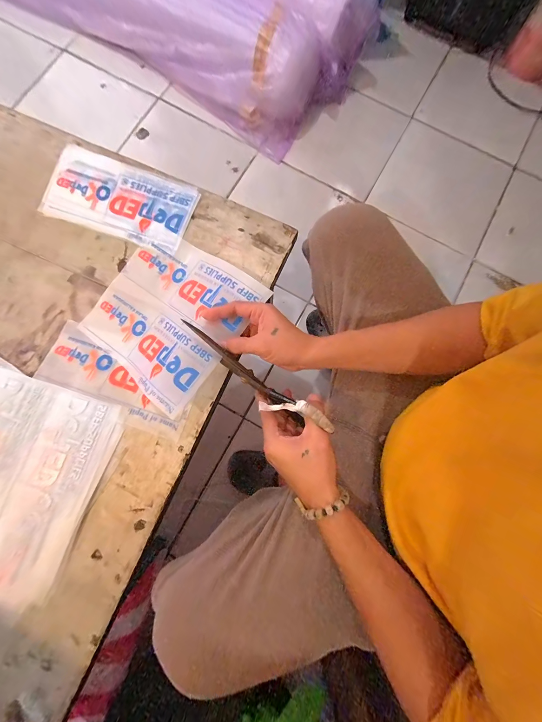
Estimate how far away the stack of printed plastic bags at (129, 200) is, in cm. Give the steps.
Edge pixels: (50, 176), (187, 226)
Real size: about 23.8 cm
Size in pixels = sqrt((187 - 50)^2 + (226 - 176)^2) = 146 px
Focal length: about 260 px
Distance from the camera = focal length * real size / size in pixels = 260 * 23.8 / 146 = 42.4 cm
